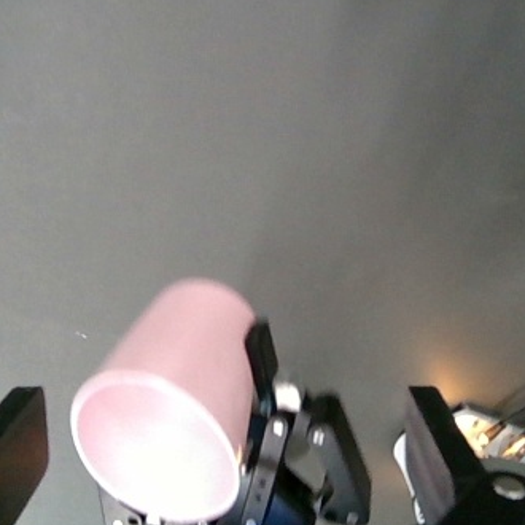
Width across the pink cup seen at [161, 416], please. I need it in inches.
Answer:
2.5 inches
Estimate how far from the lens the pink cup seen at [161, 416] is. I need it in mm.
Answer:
253 millimeters
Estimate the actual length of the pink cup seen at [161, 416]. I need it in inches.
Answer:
3.9 inches
